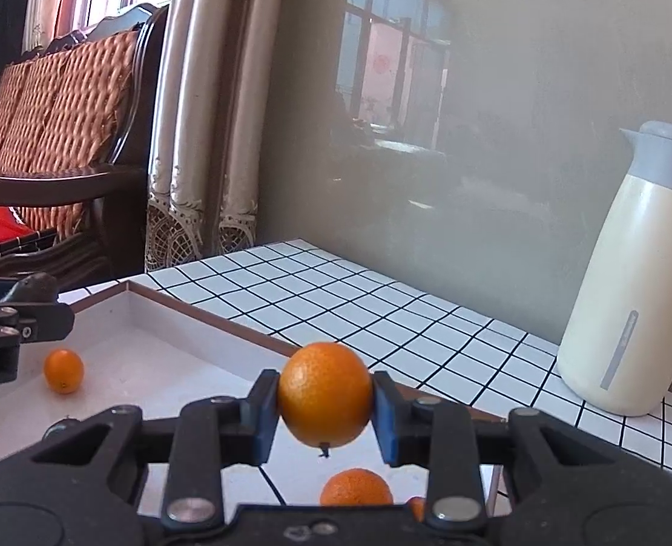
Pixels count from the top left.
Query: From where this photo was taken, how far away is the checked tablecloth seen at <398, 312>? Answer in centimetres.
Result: 52.0 cm
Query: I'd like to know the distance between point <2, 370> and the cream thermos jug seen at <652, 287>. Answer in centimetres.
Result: 44.5 cm
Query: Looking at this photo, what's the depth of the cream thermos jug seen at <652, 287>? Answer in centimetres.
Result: 32.6 cm
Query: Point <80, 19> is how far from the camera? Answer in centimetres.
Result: 151.1 cm
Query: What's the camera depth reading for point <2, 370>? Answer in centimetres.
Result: 12.7 cm
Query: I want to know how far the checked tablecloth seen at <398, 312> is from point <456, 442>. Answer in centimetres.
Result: 44.6 cm
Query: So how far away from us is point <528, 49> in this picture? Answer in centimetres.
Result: 47.2 cm
